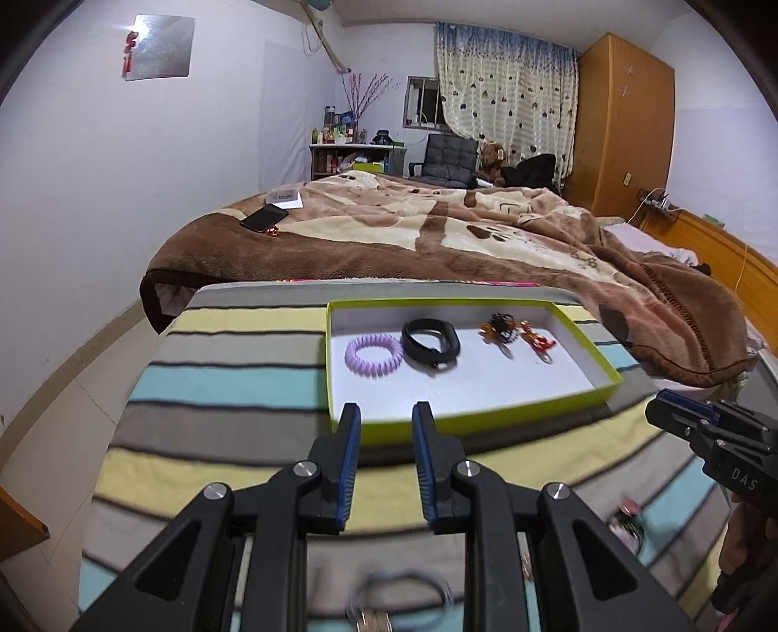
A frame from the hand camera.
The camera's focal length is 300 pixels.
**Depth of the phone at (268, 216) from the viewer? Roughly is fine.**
77 centimetres

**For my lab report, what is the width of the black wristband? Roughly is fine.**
5 centimetres

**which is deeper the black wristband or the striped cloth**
the black wristband

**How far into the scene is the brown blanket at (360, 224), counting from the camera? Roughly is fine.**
80 centimetres

